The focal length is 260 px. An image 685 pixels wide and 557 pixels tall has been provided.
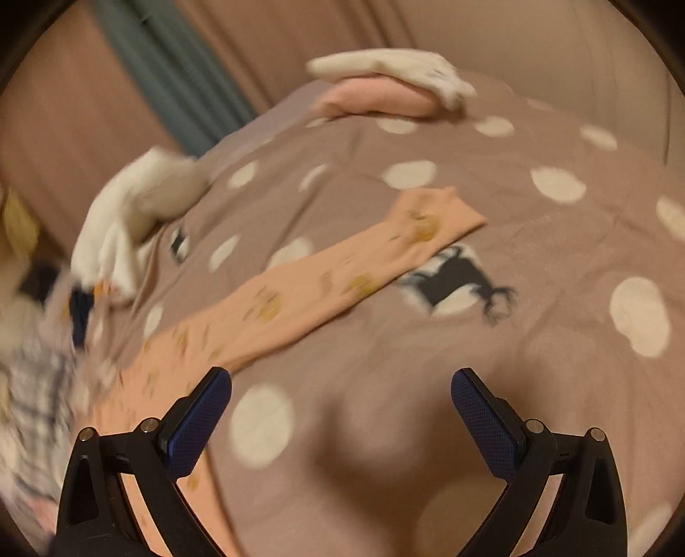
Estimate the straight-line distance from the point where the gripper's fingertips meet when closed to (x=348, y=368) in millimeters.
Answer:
54

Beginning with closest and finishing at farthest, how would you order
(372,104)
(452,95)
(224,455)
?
(224,455) → (452,95) → (372,104)

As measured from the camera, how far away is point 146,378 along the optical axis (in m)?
0.28

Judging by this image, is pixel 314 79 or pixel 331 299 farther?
pixel 314 79

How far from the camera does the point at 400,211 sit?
25.7 centimetres

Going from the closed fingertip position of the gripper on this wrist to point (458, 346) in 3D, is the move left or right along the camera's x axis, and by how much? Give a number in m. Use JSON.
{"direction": "right", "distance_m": 0.074}

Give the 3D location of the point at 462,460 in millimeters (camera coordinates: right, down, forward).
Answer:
(67, 92, 113)

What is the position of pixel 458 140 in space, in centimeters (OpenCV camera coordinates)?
(16.7, -22.0, 30.6)

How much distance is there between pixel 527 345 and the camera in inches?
5.28

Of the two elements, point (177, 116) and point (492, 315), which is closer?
point (492, 315)

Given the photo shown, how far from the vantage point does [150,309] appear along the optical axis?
1.322 feet

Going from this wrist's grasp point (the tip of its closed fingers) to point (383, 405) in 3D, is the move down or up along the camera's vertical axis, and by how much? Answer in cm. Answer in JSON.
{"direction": "down", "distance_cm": 3.4}

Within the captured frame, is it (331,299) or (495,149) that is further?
(495,149)

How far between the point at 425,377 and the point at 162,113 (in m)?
1.39

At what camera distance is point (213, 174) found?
52.0 cm

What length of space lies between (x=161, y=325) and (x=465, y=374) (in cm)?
42.1

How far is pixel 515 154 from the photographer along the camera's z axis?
0.24 metres

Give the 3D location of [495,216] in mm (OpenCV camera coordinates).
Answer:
(138, -70, 202)

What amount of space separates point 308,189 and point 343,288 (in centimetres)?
21.0

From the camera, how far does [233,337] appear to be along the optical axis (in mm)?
251

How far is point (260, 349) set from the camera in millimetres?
226

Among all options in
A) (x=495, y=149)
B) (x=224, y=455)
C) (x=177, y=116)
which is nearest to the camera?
(x=224, y=455)

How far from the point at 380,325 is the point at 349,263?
0.252 feet

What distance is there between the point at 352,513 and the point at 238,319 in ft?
0.70

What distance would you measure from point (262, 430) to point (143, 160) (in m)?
0.53

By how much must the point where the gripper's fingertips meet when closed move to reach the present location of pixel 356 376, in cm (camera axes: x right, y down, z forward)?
(0.9, 2.0, 4.5)

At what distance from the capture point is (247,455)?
165 mm
